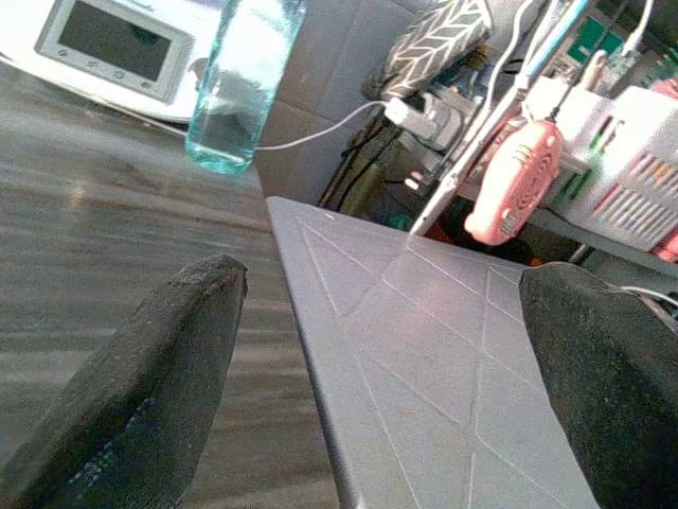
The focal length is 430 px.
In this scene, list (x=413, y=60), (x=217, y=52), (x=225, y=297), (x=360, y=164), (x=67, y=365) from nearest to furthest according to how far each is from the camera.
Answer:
(x=225, y=297) < (x=67, y=365) < (x=217, y=52) < (x=413, y=60) < (x=360, y=164)

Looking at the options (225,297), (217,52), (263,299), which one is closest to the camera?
(225,297)

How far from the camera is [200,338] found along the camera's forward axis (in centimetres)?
7.4

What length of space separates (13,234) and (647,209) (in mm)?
751

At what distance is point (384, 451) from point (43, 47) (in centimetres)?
45.3

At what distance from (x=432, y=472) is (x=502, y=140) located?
379mm

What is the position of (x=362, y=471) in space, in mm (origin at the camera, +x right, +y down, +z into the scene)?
(12, 109, 207)

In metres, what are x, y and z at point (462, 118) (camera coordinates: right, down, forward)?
(0.172, -0.181, 0.592)

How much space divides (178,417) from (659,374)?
72 millimetres

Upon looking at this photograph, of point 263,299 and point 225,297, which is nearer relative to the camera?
point 225,297

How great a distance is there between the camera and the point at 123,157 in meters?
0.369

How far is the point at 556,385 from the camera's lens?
3.51 inches

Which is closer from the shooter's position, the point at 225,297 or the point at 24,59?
the point at 225,297

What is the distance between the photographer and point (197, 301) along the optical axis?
73 millimetres

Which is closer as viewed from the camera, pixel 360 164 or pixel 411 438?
pixel 411 438

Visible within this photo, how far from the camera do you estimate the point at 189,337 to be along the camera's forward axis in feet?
0.226

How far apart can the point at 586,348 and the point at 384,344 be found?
236 millimetres

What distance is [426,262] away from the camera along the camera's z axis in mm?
474

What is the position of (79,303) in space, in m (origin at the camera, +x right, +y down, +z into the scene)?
(-0.132, 0.028, 0.216)

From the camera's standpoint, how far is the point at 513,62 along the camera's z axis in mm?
489

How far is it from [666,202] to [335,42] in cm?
58.1

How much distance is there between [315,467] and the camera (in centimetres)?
19.8

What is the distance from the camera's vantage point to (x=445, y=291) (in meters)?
0.432
